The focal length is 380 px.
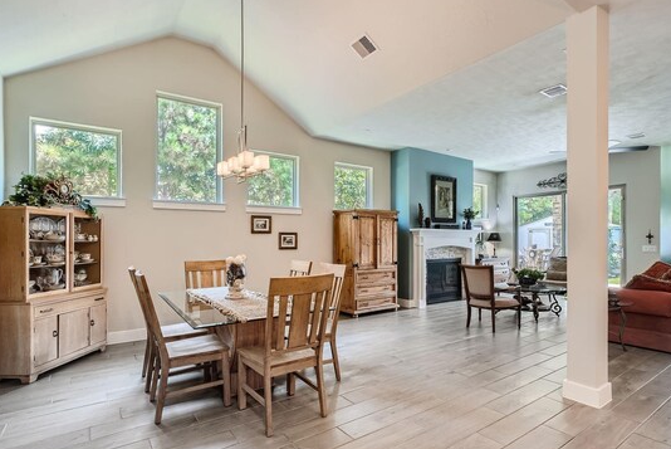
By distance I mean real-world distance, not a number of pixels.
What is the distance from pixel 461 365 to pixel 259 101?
4697mm

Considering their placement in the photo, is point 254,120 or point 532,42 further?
point 254,120

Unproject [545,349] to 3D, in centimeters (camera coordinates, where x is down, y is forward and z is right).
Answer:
(142, 414, 241)

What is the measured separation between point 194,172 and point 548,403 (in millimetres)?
4922

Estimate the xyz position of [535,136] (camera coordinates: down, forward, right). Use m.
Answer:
(-1.44, 6.02, 3.29)

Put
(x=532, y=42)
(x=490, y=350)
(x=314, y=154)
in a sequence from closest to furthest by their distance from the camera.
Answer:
(x=532, y=42)
(x=490, y=350)
(x=314, y=154)

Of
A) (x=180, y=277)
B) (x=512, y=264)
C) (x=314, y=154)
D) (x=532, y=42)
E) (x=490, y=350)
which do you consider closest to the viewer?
(x=532, y=42)

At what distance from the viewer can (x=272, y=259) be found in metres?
5.91

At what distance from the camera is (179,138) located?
5.31 metres

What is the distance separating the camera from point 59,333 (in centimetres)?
373

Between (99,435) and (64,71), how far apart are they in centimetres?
413

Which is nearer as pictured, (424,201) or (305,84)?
(305,84)

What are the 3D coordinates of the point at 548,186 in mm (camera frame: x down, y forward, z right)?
(-848, 8251, 4812)

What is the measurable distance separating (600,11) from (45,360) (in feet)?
18.0

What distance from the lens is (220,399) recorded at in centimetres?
303

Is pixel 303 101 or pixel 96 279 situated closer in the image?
pixel 96 279

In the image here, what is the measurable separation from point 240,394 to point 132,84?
4.16 metres

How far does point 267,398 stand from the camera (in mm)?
2480

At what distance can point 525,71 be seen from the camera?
378 centimetres

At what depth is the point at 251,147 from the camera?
581cm

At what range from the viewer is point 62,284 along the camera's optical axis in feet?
13.0

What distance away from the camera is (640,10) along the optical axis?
108 inches

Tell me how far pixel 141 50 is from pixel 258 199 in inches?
95.5
